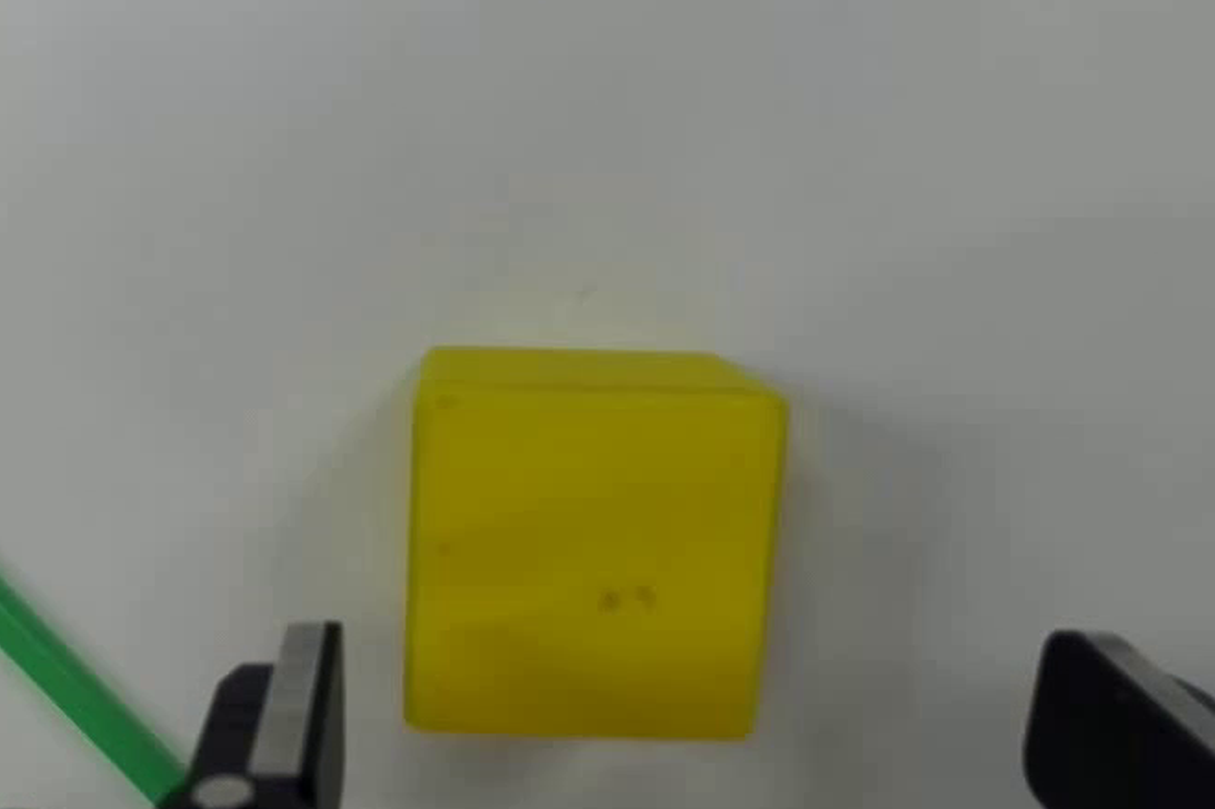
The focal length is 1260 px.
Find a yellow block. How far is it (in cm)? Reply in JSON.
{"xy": [601, 456], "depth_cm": 16.8}
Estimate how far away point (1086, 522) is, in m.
0.217
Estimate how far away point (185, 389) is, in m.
0.216
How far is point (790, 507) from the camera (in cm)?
21.8
